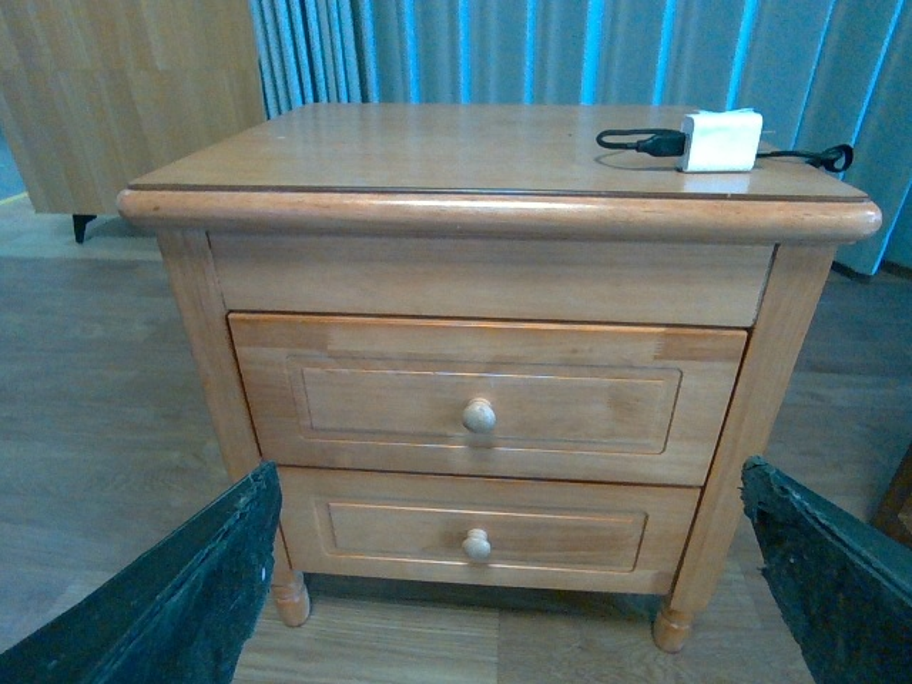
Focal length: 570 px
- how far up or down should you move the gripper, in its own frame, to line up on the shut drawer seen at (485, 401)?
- For the arm to point straight at the shut drawer seen at (485, 401), its up/down shift in the end effector's frame is 7.1 inches down.
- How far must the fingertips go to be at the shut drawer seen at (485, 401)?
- From the fingertips, the distance to the shut drawer seen at (485, 401) comes to 13.1 inches.
